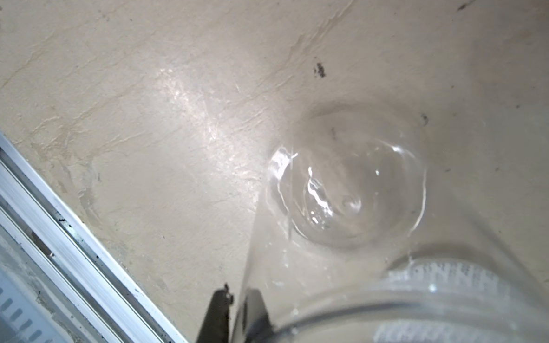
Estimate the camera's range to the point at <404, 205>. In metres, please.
0.177m
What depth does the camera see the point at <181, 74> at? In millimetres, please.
164mm
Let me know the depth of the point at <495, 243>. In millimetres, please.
180mm
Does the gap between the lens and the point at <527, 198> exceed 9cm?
Yep
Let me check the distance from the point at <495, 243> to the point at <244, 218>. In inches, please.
5.2in
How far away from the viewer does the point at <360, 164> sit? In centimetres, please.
17.1cm
